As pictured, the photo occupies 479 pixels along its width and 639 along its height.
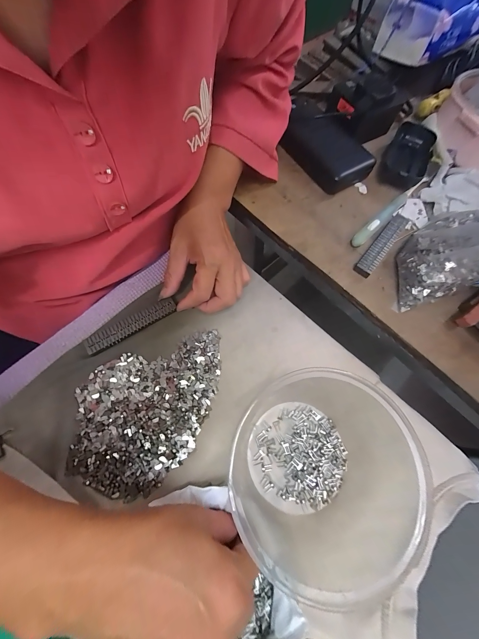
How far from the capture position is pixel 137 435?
0.229m

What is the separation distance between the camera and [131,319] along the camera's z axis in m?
0.270

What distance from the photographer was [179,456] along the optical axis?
0.232 metres

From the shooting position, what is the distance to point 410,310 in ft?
0.889

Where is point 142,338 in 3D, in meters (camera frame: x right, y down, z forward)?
(-0.104, 0.020, 0.271)

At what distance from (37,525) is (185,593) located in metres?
0.082

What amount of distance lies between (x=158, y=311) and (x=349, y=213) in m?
0.260

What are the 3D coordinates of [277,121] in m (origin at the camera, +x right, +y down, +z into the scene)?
(0.042, -0.220, 0.281)

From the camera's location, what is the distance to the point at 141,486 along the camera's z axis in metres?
0.221

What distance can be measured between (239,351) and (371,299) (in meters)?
0.157

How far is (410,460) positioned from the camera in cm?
19.0

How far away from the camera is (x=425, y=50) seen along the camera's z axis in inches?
13.32

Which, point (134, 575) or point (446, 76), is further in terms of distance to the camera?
point (446, 76)

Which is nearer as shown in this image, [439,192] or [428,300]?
[428,300]

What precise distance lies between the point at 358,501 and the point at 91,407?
260 millimetres

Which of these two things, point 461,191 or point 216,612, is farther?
point 461,191

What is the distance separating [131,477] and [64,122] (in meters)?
0.266

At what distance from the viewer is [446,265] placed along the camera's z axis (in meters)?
0.254

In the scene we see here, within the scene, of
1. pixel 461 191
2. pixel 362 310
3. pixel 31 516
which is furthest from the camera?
pixel 461 191

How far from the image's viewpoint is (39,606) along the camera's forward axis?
0.383ft

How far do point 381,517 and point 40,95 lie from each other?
1.220 ft

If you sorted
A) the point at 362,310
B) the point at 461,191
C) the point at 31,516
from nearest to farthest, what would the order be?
1. the point at 31,516
2. the point at 362,310
3. the point at 461,191

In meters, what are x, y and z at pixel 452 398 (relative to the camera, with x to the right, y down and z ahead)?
(0.231, 0.085, 0.275)
